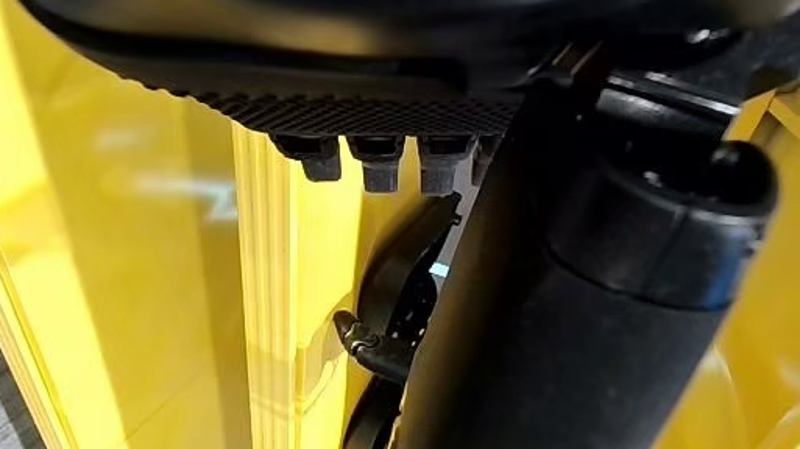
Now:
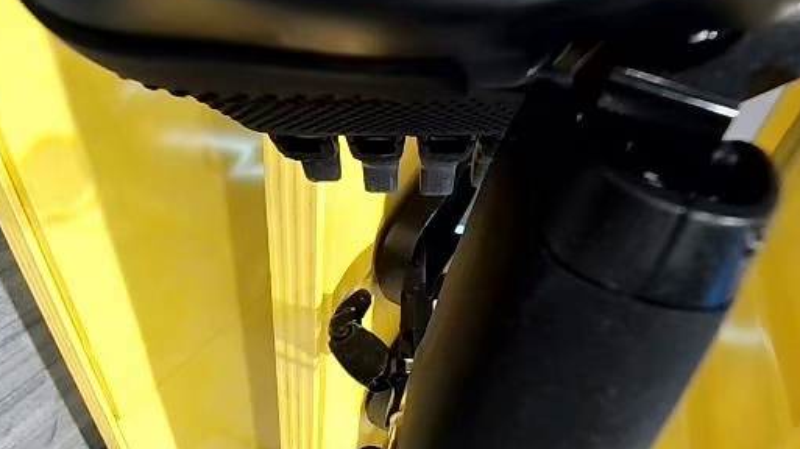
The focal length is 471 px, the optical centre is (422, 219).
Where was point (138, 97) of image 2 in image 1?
[112, 143]
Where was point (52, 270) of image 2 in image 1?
[19, 319]
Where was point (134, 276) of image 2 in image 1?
[105, 323]
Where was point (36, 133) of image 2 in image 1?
[8, 181]
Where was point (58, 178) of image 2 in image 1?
[29, 225]
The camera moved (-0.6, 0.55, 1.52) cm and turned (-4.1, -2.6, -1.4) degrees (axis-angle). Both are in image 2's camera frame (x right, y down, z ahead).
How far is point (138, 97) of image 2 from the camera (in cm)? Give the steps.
In image 1: (112, 143)
Lens distortion: small
Corrected for the turn = (112, 143) rotated by (4.1, 2.6, 1.4) degrees = (140, 103)
Shift in y = 103 − 97 = 6 px, too small to triangulate
Estimated depth ≈ 63.8 cm
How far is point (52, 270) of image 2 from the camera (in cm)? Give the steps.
In image 1: (19, 319)
Lens distortion: small
Corrected for the turn = (19, 319) rotated by (4.1, 2.6, 1.4) degrees = (57, 272)
Shift in x = 57 − 52 = 5 px, too small to triangulate
Estimated depth ≈ 63.5 cm
